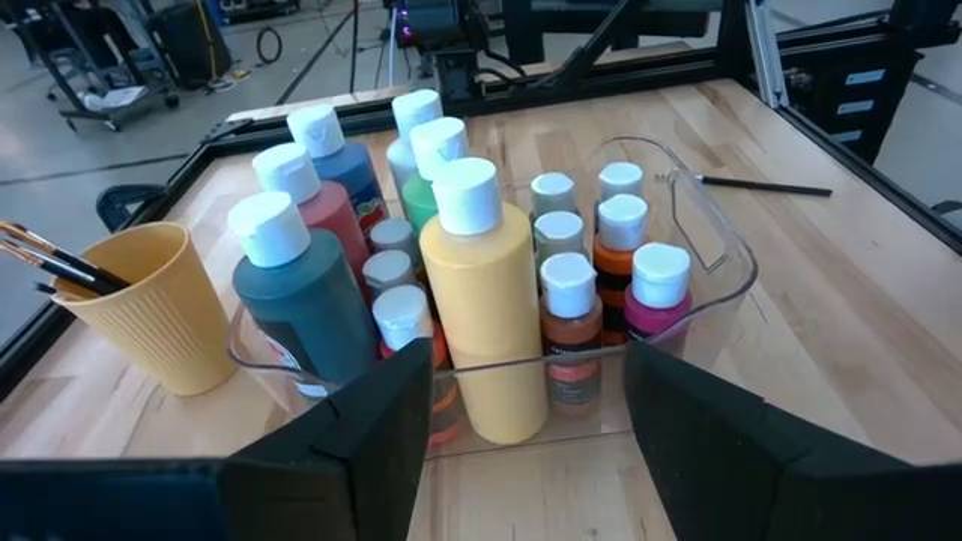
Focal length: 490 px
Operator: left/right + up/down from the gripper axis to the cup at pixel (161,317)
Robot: 0.214 metres to the left; 0.073 metres down
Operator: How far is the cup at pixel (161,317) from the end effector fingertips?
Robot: 0.287 metres
